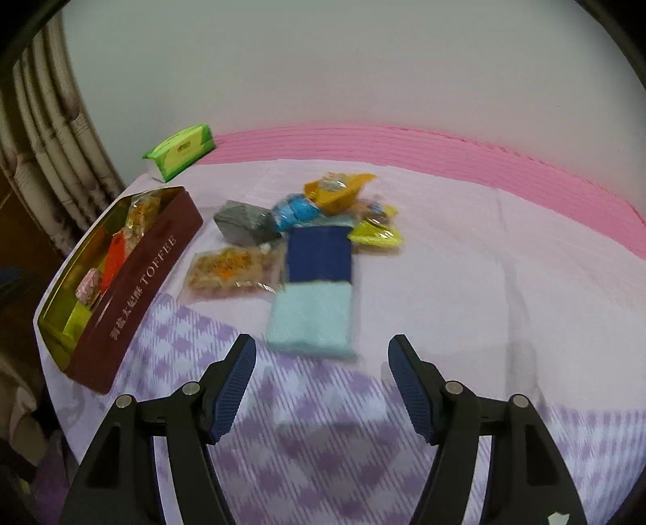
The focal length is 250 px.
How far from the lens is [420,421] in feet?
0.226

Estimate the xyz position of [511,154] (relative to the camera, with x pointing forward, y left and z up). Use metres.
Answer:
(0.284, -0.309, 0.193)

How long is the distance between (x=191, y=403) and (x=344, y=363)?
100 millimetres

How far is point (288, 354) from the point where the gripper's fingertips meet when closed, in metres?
0.037

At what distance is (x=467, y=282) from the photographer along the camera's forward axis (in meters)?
0.166

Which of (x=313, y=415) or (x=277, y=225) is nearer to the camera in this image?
(x=313, y=415)

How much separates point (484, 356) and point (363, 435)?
0.299 ft

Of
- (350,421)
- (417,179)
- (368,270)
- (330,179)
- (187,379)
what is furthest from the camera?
(417,179)

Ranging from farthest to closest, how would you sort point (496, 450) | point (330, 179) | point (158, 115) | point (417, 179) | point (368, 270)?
point (158, 115) > point (417, 179) > point (330, 179) > point (368, 270) > point (496, 450)

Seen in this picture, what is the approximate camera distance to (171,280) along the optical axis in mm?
208

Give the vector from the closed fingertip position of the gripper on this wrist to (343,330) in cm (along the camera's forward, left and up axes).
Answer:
(1.7, -1.2, 0.2)

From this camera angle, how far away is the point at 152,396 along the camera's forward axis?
0.136 meters

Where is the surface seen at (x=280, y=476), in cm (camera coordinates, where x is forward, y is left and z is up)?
(10.4, 2.3, -11.5)

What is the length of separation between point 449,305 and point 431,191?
5.53 inches

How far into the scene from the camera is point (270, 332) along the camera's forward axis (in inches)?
6.06

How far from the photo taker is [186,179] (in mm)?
362

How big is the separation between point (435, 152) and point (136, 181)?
625 millimetres

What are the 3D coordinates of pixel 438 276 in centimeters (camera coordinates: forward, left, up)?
(17.4, -8.8, -0.3)

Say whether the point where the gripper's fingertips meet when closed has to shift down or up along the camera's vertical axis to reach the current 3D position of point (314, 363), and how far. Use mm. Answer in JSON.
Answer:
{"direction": "down", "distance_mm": 20}

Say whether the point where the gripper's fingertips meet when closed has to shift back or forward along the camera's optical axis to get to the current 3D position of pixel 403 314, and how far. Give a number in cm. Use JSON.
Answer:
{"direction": "forward", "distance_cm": 3.1}

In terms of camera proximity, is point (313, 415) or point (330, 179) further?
point (330, 179)

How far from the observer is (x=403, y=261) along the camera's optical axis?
188mm

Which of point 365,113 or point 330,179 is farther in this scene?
point 365,113

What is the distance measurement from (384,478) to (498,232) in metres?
0.222

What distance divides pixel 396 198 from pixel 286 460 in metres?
0.241

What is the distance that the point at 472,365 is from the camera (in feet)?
0.423

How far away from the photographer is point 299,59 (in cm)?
31.8
